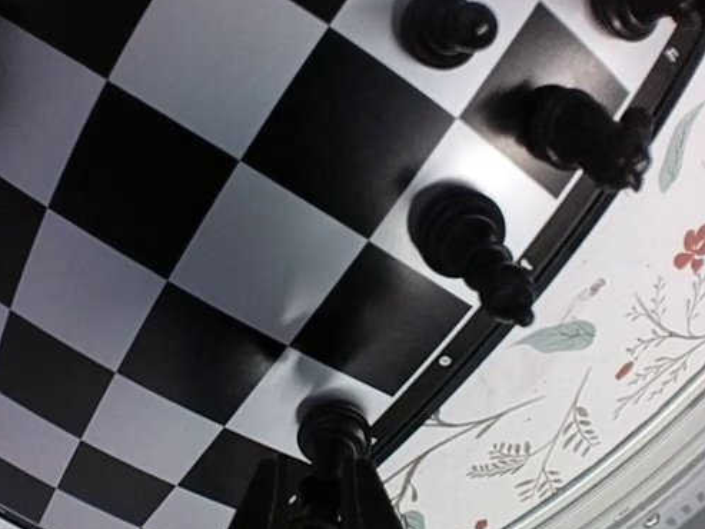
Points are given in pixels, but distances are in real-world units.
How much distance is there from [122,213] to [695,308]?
18.5cm

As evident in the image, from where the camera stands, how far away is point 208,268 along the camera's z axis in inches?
3.99

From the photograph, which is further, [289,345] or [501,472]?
[501,472]

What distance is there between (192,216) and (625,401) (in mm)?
165

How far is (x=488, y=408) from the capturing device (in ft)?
0.500

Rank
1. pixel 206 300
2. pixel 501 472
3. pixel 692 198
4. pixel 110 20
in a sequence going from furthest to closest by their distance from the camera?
1. pixel 501 472
2. pixel 692 198
3. pixel 206 300
4. pixel 110 20

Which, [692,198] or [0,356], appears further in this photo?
[692,198]

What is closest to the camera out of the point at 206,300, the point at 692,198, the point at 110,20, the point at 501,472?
the point at 110,20

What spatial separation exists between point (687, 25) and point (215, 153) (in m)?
0.094

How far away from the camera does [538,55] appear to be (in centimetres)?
9.1

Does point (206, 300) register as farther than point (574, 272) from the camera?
No

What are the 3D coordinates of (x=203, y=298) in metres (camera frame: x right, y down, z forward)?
(-0.033, 0.008, 0.104)

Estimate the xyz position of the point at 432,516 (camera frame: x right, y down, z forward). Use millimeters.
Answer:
(33, 100, 176)

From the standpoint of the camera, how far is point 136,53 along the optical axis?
0.265 feet

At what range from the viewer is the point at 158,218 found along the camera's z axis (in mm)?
95

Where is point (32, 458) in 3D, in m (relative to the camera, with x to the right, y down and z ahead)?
(-0.099, 0.063, 0.122)

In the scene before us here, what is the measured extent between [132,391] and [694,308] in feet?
0.607

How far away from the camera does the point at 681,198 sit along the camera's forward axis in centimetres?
12.9

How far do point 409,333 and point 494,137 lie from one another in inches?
1.92

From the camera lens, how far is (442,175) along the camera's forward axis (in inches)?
3.91

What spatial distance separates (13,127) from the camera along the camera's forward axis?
82 millimetres

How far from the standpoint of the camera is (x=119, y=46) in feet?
0.261

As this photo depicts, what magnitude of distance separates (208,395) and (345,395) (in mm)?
34
